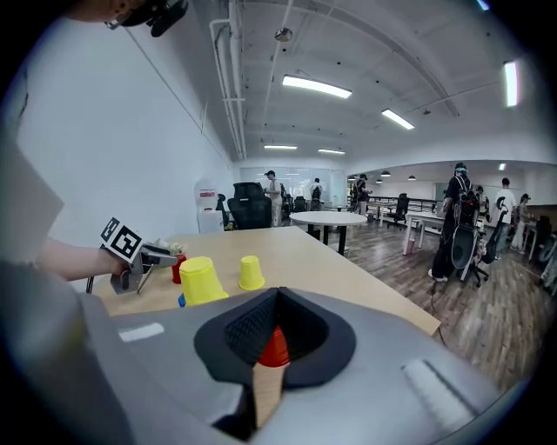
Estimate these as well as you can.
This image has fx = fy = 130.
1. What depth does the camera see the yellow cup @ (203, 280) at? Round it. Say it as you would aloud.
fifteen centimetres
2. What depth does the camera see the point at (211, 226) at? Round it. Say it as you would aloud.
one hundred sixty-eight centimetres
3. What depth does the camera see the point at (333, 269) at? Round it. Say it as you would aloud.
forty-one centimetres
